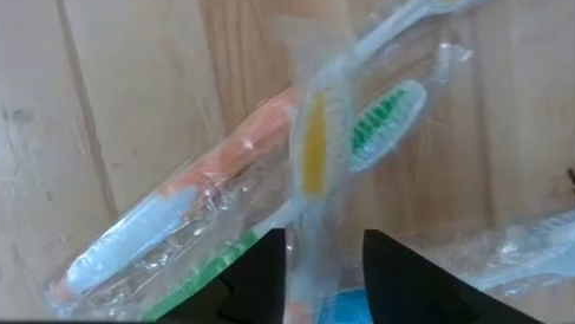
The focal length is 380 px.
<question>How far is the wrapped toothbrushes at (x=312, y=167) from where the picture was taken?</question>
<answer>It's 4.6 inches away.</answer>
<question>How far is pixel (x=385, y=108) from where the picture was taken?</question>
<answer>It's 4.4 inches away.</answer>
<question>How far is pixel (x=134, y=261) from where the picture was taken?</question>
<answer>It's 5.2 inches away.</answer>
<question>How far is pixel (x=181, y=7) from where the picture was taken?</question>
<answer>It's 4.7 inches away.</answer>
